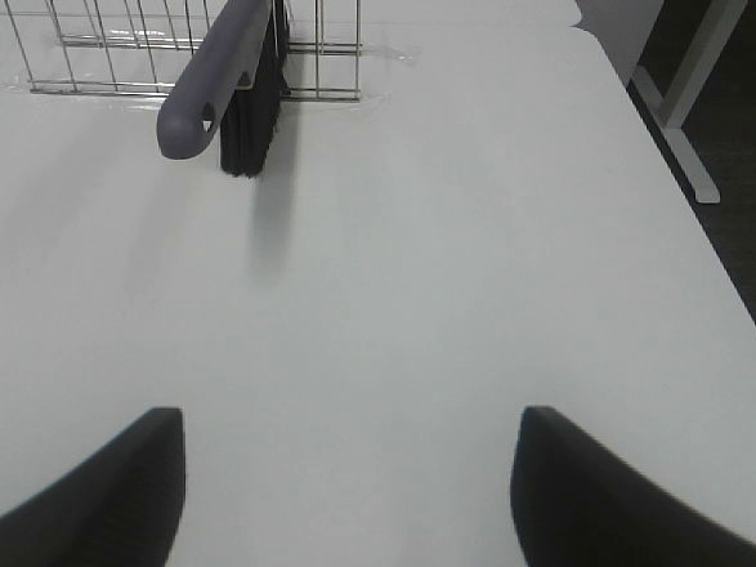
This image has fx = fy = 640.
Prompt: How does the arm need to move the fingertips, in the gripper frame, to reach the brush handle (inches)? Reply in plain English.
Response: 2.6 inches left, 2.4 inches up and 11.8 inches forward.

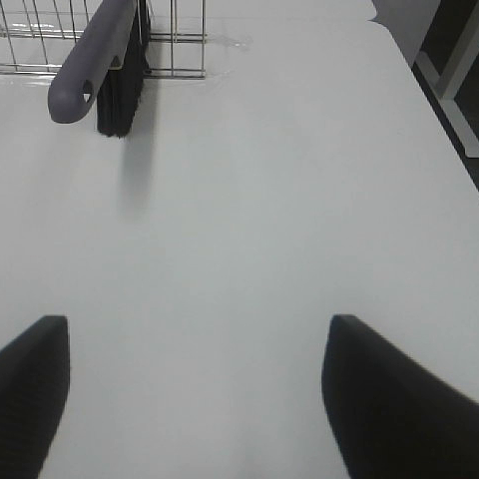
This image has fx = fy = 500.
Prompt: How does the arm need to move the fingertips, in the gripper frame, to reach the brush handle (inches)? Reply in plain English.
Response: 2.8 inches left, 2.3 inches up and 12.4 inches forward.

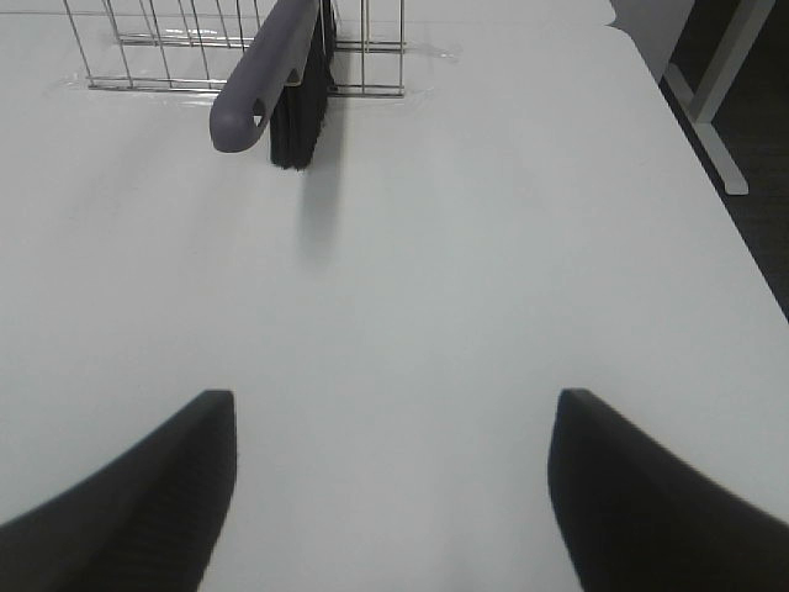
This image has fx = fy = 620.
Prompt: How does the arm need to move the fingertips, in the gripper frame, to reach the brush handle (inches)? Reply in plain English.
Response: 2.7 inches left, 2.3 inches up and 12.1 inches forward.

